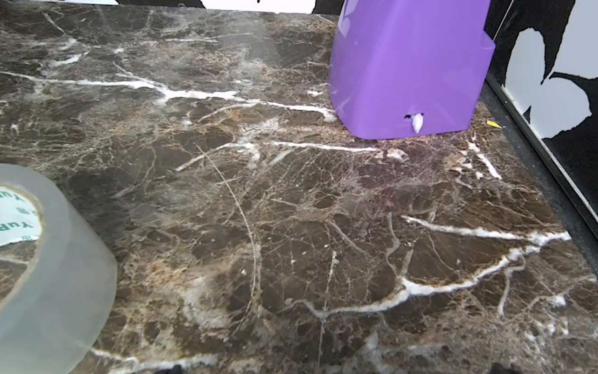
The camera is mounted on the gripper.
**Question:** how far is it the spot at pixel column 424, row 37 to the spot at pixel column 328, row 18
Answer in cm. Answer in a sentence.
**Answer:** The straight-line distance between the spot at pixel column 424, row 37 and the spot at pixel column 328, row 18 is 20.4cm.

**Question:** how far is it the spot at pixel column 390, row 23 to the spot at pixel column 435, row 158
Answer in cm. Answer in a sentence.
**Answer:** The straight-line distance between the spot at pixel column 390, row 23 and the spot at pixel column 435, row 158 is 10.0cm.

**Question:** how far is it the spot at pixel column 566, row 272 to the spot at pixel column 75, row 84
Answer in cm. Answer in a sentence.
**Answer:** The straight-line distance between the spot at pixel column 566, row 272 and the spot at pixel column 75, row 84 is 38.2cm.

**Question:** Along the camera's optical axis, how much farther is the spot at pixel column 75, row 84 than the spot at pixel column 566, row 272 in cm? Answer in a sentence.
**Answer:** Measured from the camera, the spot at pixel column 75, row 84 sits behind the spot at pixel column 566, row 272 by 9.5cm.

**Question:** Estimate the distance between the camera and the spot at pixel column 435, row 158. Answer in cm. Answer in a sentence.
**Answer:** The z-distance from the camera to the spot at pixel column 435, row 158 is 23.8cm.

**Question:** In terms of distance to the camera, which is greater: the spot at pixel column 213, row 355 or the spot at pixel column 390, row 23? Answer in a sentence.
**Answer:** Depth comparison of the spot at pixel column 213, row 355 and the spot at pixel column 390, row 23: the farther is the spot at pixel column 390, row 23.

